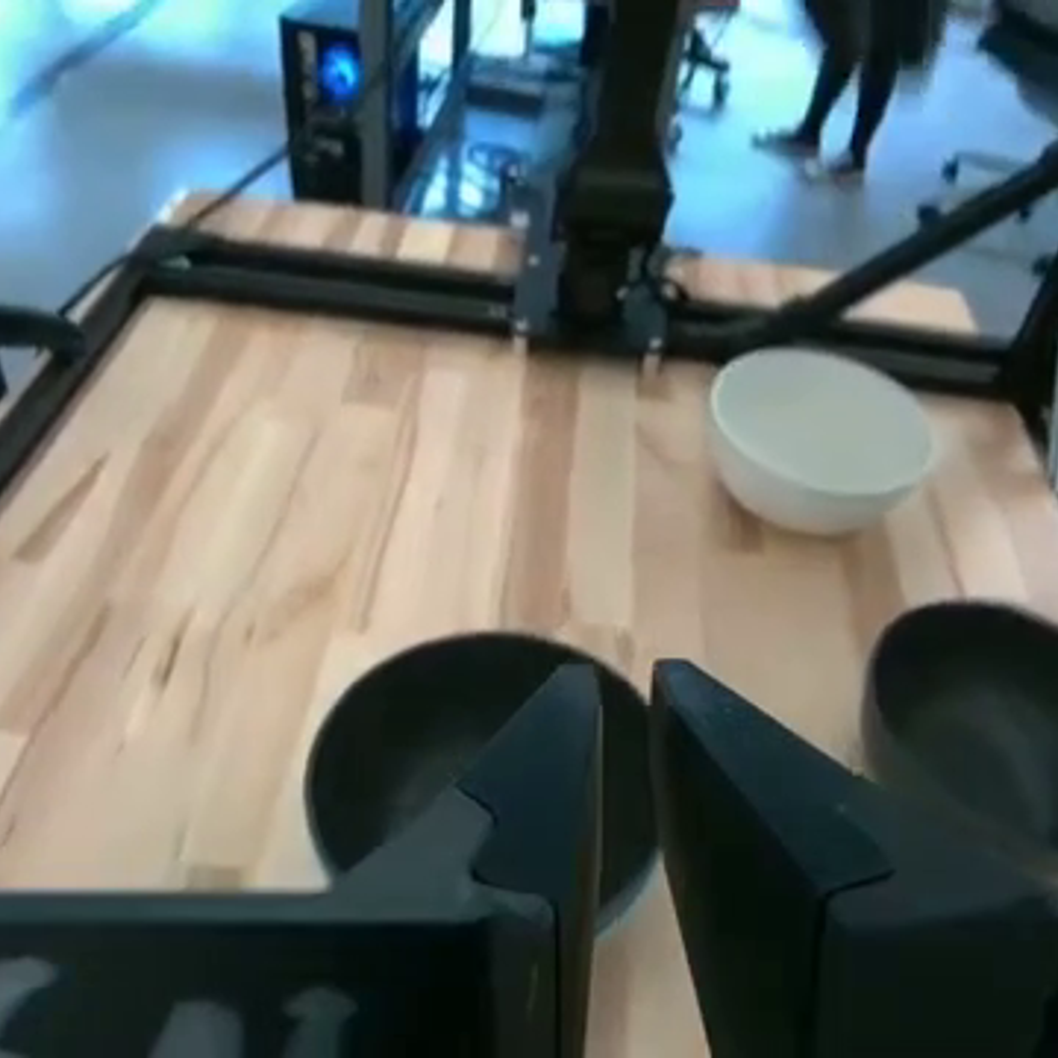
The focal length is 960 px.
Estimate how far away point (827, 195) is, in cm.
317.2
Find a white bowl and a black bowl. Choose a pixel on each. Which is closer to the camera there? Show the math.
White bowl: pixel (821, 427), depth: about 67.8 cm
Black bowl: pixel (1009, 724), depth: about 51.8 cm
Depths: 51.8 < 67.8
Answer: black bowl
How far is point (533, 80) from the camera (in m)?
3.080
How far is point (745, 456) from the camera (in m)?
0.596
